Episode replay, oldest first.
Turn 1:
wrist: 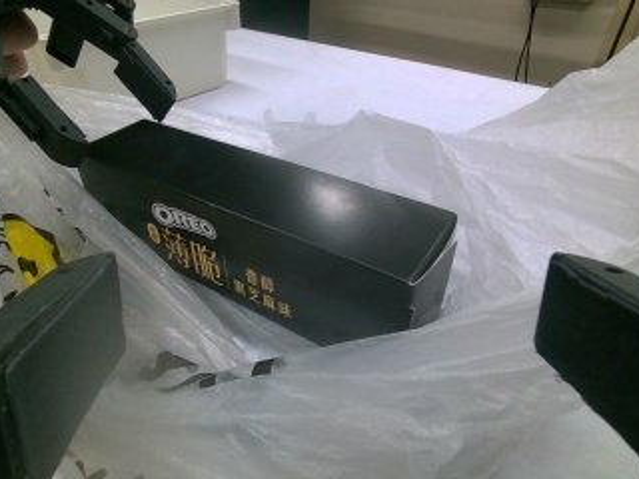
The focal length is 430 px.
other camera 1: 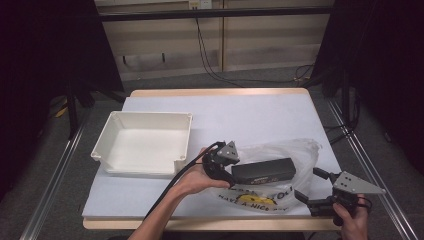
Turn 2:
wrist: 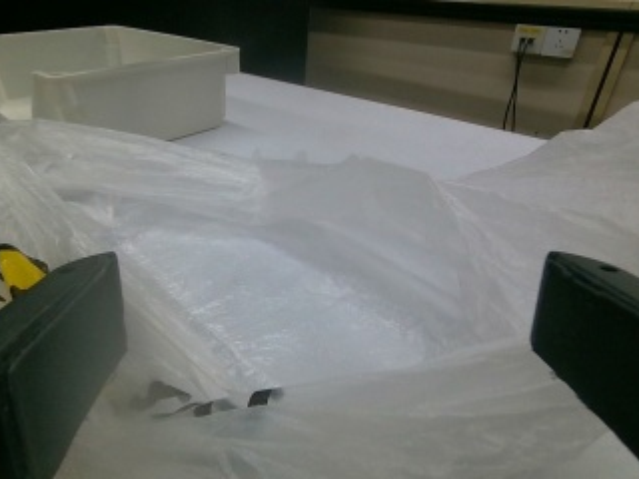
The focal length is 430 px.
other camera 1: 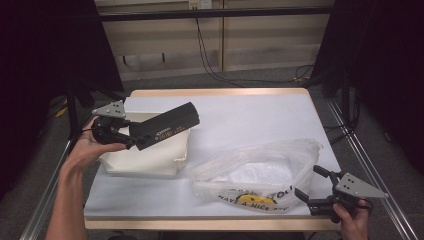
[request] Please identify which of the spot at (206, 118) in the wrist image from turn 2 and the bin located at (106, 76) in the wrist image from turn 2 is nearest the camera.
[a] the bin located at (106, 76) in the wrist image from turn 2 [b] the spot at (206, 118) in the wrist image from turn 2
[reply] a
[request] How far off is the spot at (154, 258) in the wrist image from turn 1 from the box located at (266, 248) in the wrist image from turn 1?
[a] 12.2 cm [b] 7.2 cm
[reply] b
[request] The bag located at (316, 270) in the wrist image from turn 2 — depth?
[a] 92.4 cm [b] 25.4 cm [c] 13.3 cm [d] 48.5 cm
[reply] b
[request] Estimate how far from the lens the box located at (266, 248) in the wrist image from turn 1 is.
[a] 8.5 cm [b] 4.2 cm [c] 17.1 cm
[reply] c
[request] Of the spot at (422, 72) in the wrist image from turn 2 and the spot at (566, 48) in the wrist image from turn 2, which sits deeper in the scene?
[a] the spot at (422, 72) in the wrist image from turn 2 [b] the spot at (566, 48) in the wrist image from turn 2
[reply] a
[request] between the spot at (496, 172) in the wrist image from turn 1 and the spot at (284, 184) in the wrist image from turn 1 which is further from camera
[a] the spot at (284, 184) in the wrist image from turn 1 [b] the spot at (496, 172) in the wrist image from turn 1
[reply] b
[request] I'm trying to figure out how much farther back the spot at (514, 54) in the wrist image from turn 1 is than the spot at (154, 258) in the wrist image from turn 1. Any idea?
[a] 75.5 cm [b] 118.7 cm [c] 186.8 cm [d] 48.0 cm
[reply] b
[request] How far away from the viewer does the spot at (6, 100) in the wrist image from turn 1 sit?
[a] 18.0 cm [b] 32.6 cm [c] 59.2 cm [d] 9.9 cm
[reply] a
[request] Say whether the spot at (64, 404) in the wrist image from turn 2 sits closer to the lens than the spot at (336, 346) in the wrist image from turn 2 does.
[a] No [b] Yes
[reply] b
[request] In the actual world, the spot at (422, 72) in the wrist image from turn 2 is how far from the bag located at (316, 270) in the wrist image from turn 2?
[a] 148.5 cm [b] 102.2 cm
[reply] a
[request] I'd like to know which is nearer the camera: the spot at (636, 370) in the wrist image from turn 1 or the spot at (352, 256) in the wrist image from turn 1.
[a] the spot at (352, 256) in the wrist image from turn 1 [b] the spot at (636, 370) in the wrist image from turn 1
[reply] b
